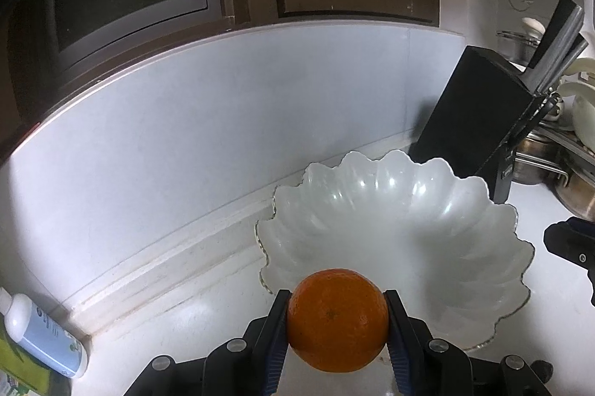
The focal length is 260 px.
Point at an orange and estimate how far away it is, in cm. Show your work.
Pixel: (338, 322)
Opposite edges: (287, 320), (388, 320)
Size in pixels = 388 - 287 = 101 px
Actual size ~ 3.8 cm
Depth = focal length * actual size / size in pixels = 260 * 3.8 / 101 = 9.8 cm
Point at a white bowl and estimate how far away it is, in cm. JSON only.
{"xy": [424, 231], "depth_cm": 32.4}
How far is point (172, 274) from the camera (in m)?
0.274
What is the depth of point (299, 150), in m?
0.321
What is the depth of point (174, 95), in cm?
18.7
